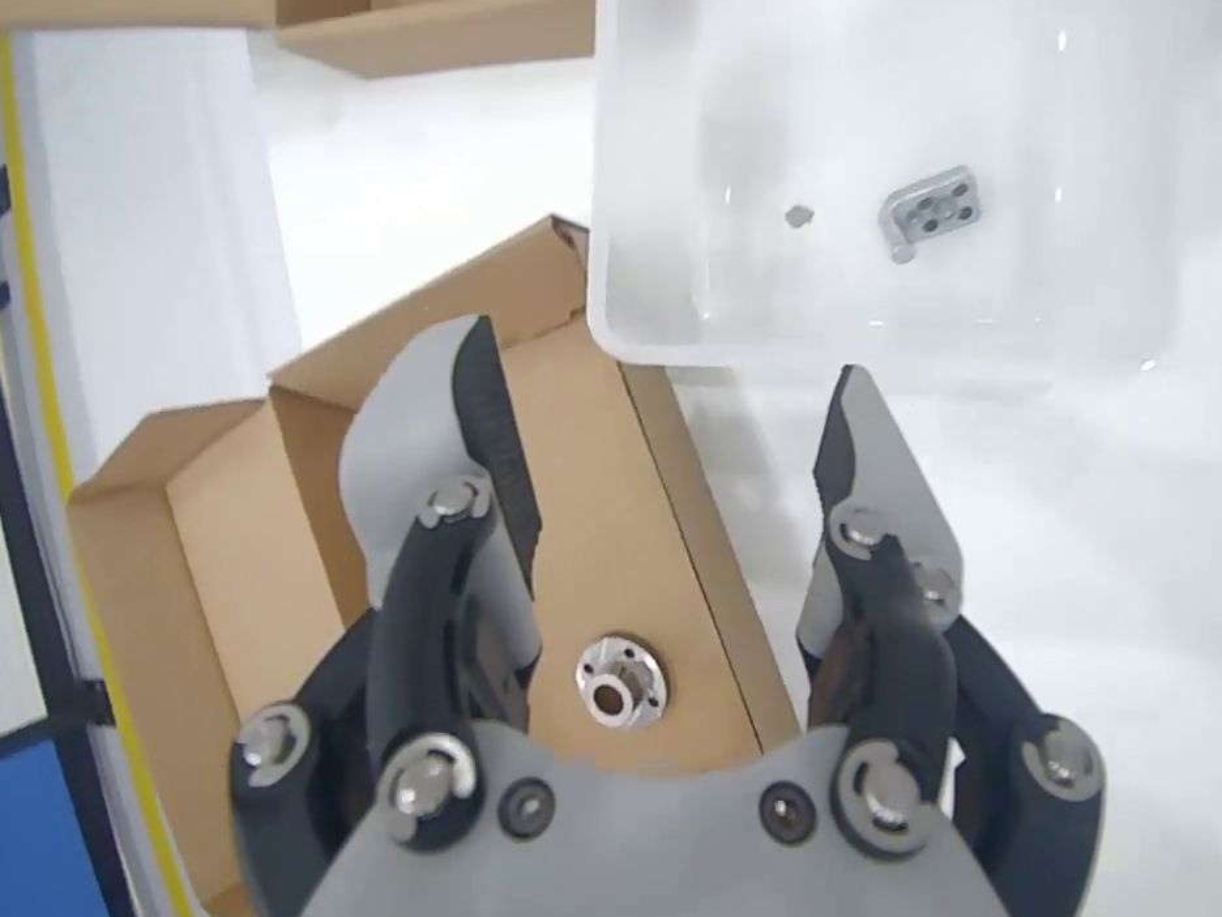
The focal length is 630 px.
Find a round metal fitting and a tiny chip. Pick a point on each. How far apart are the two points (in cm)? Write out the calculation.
Round metal fitting: pixel (618, 685), depth ≈ 33.3 cm
Tiny chip: pixel (799, 212), depth ≈ 30.3 cm
Offset in the image plane ≈ 26.1 cm
Depth offset = 33.3 − 30.3 = 3.0 cm
Total distance = √(offset in the image plane² + depth offset²) = √(26.1² + 3.0²) = 26.3 cm
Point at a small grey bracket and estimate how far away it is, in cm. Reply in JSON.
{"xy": [931, 212], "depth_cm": 28.0}
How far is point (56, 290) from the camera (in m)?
1.527
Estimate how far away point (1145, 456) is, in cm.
26.0
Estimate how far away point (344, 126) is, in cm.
39.6
